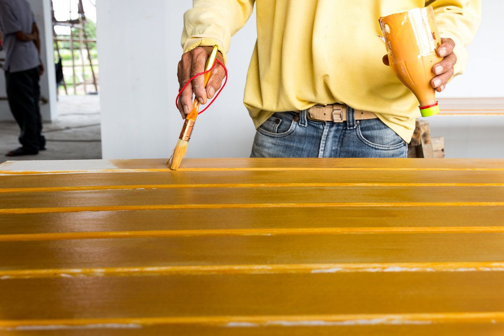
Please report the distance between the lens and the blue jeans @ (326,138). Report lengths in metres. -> approximately 1.48 metres
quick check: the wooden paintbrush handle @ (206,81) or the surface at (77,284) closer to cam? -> the surface at (77,284)
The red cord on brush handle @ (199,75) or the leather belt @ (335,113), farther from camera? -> the leather belt
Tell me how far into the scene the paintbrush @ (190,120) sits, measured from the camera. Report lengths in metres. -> approximately 1.25 metres
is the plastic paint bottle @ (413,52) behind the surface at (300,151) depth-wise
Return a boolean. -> false
